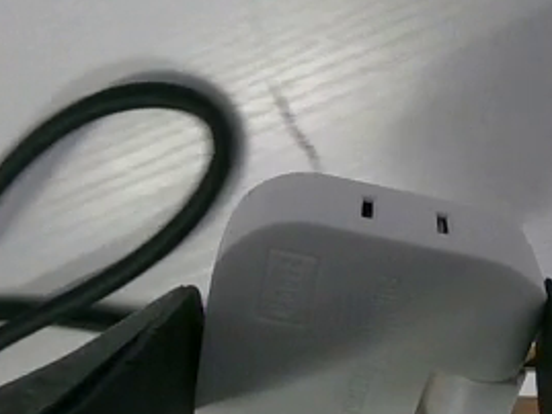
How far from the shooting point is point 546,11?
0.569 ft

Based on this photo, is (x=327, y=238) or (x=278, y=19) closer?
(x=327, y=238)

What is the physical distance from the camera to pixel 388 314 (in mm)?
134

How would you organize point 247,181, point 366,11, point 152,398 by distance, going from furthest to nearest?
point 247,181, point 366,11, point 152,398

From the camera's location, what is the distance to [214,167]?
0.697 ft

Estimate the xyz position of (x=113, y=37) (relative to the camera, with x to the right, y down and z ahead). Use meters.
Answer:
(-0.040, -0.043, 0.212)

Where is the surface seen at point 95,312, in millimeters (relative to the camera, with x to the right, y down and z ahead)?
(-52, 31, 244)

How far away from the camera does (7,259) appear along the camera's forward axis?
0.249 m

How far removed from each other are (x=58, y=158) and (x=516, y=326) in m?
0.144

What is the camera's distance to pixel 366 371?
0.458 feet

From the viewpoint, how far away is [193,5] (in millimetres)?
202

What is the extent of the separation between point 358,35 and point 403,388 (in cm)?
8.8

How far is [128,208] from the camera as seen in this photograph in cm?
22.9

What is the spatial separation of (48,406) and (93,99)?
132mm

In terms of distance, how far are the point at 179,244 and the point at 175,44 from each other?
5.4 cm

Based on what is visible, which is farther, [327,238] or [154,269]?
[154,269]

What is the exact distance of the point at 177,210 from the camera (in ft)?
0.731

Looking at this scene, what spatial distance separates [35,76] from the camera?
0.224m

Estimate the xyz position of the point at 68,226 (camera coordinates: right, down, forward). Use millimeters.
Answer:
(-57, 5, 238)

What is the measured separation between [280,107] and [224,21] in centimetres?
2.5

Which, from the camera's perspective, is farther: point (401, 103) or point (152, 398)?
point (401, 103)

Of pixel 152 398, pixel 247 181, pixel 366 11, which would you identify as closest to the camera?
pixel 152 398

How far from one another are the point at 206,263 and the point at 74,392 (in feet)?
0.419
